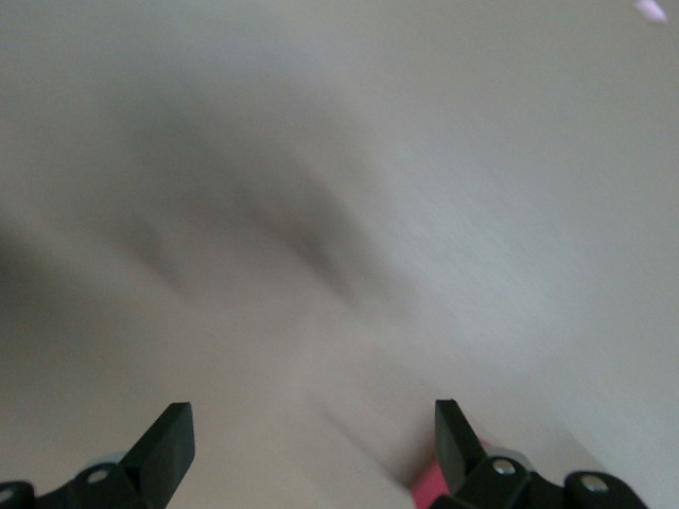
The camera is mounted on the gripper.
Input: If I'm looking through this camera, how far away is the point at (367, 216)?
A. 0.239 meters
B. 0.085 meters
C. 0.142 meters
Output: A. 0.239 meters
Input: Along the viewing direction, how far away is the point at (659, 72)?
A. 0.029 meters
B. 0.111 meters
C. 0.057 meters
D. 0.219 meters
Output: D. 0.219 meters
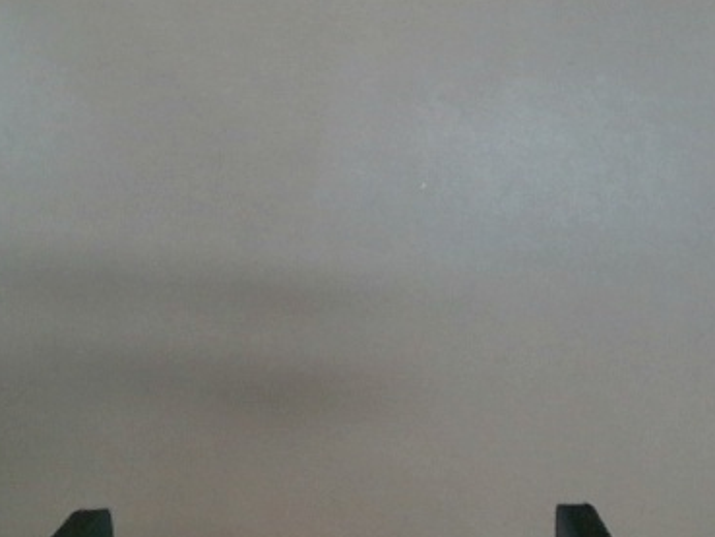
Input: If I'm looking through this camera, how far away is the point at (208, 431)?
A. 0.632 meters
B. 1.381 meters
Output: A. 0.632 meters
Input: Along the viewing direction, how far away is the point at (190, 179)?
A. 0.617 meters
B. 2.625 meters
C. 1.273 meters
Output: A. 0.617 meters
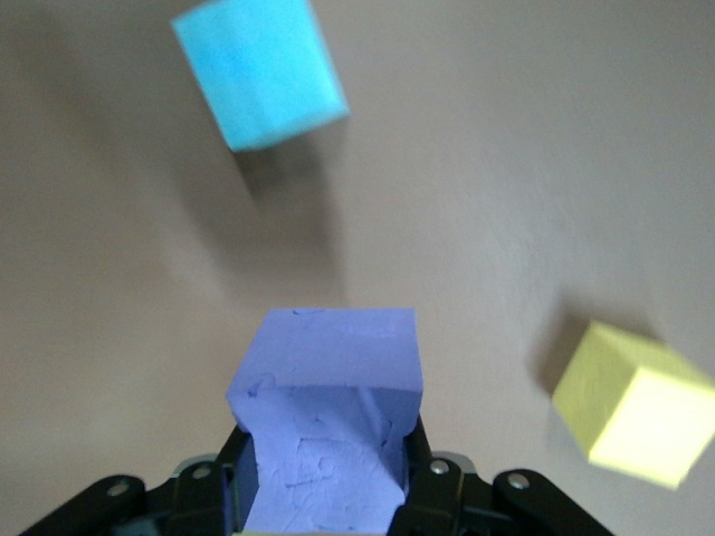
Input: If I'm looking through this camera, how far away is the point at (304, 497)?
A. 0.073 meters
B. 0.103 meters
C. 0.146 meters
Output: C. 0.146 meters
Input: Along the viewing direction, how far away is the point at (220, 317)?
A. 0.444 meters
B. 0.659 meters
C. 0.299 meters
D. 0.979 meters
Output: C. 0.299 meters
